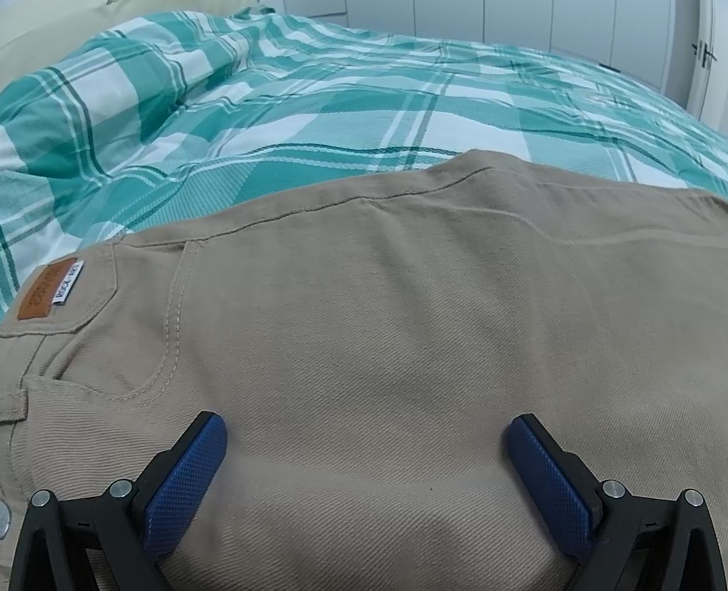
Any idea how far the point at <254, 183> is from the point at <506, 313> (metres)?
0.16 m.
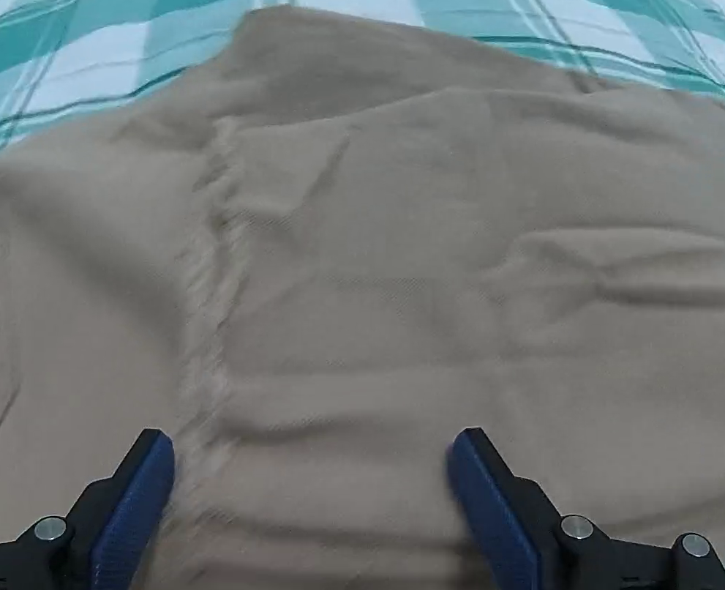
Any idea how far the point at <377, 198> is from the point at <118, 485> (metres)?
0.12 m.
